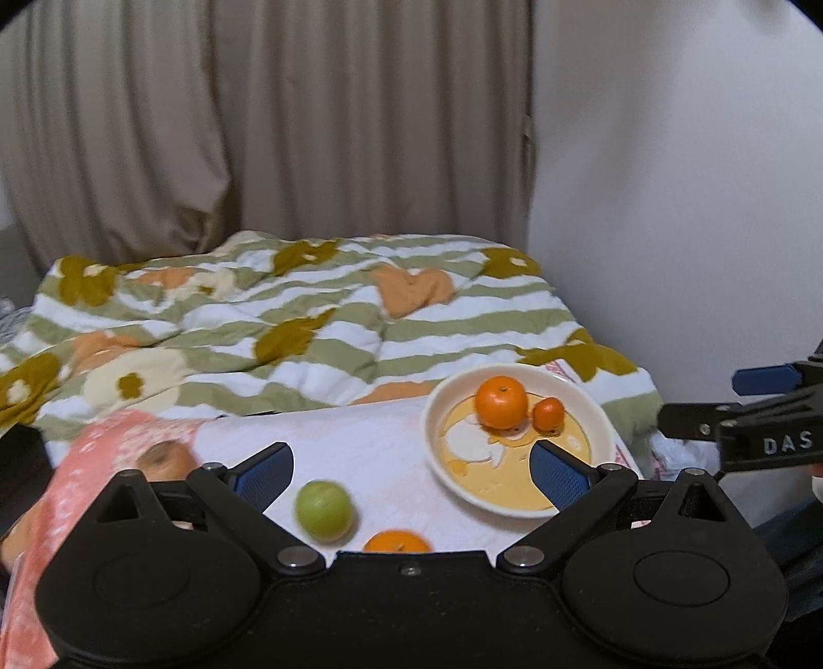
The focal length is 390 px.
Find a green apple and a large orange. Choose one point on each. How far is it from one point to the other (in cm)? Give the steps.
Green apple: at (324, 509), depth: about 28.7 cm
Large orange: at (501, 403), depth: about 38.0 cm
Difference across the image: about 17.8 cm
Depth difference = 38.0 - 28.7 = 9.3 cm
Straight-line distance = sqrt(difference across the image^2 + depth difference^2) = sqrt(17.8^2 + 9.3^2) = 20.1 cm
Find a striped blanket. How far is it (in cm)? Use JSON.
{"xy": [261, 323], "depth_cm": 87.0}
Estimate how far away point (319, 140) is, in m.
1.191
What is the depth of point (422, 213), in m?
1.446
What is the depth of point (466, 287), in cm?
101.9
